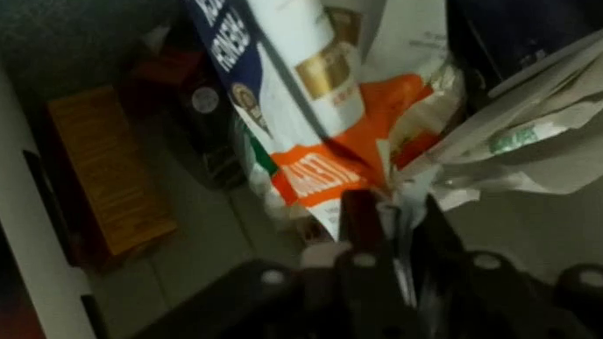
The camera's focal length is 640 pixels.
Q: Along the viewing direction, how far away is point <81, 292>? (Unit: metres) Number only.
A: 0.271
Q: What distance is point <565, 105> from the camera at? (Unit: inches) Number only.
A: 10.1
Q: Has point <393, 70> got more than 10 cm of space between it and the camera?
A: Yes
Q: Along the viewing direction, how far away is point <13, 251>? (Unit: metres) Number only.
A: 0.247
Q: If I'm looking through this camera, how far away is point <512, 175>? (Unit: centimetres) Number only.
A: 26.7
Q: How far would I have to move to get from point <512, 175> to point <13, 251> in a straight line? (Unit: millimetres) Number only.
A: 202
